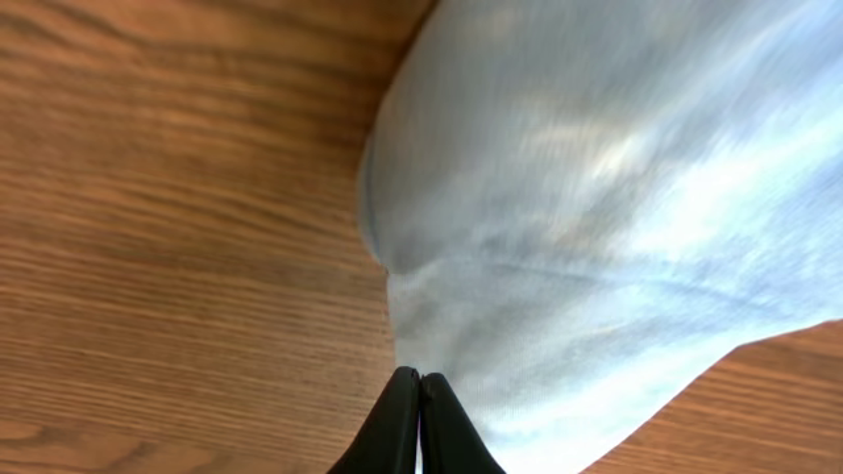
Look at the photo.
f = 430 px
On the wrist camera, does the arm need to shift up or down to be pointed dead at the cloth at pixel [601, 173]?
Answer:
up
Report the distance the cloth at pixel [601, 173] lies ahead of the fingertips along the gripper's heading. Give it in centimeters. A rough figure will do. Digits only.
Answer:
4
